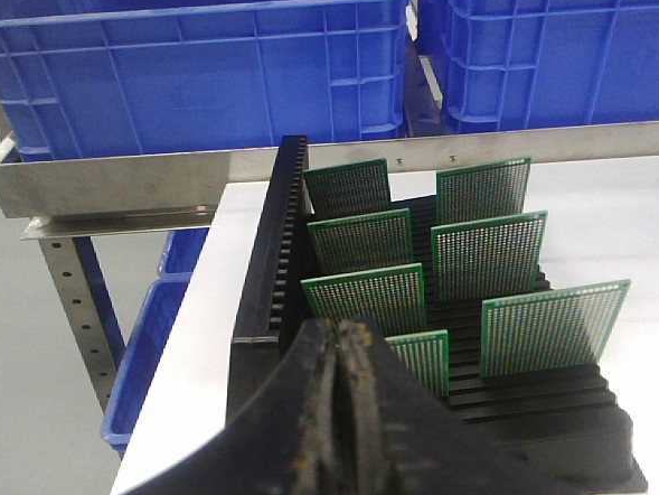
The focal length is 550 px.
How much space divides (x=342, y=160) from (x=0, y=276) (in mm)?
1598

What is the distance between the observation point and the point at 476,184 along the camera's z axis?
36.9cm

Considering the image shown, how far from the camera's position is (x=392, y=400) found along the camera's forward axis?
0.279 ft

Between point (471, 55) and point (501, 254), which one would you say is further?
point (471, 55)

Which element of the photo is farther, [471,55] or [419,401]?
[471,55]

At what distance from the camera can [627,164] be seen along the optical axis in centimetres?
56.2

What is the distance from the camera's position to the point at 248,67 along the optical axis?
522mm

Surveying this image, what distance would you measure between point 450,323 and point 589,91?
0.351 meters

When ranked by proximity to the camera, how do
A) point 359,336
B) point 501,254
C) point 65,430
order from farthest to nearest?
1. point 65,430
2. point 501,254
3. point 359,336

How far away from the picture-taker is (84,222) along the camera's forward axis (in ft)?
2.083

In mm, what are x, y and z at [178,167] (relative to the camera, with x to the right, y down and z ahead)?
(-160, -85, 581)

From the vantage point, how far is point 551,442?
256 mm

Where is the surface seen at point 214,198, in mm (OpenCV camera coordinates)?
(-127, -54, 606)

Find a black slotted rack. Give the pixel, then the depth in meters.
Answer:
[269, 267], 0.278 meters

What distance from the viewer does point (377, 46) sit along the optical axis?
51.1 centimetres

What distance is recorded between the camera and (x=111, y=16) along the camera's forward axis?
48.7 centimetres

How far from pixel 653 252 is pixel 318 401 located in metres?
0.423

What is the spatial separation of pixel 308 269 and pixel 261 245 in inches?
1.77
